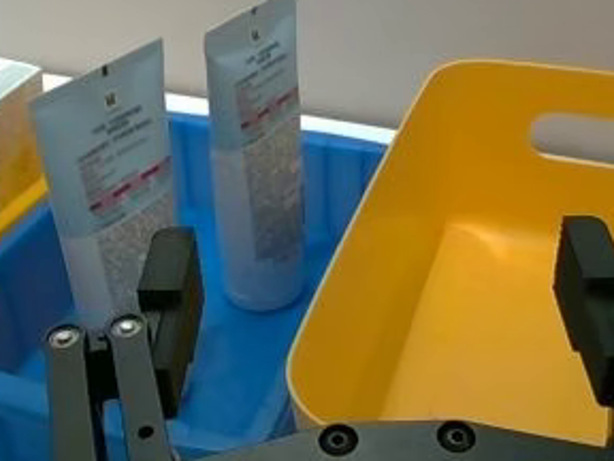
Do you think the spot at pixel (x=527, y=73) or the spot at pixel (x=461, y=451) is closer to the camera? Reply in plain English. The spot at pixel (x=461, y=451) is closer to the camera.
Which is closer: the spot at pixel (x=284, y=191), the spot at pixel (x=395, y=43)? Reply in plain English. The spot at pixel (x=284, y=191).
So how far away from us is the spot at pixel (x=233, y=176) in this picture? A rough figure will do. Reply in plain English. Estimated at 41 cm.
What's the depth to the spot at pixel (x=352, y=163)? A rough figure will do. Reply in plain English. 49 cm, roughly.
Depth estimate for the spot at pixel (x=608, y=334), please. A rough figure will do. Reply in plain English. That's 16 cm.
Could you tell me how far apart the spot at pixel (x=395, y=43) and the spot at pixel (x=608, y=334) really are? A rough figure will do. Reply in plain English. 51 cm or so.
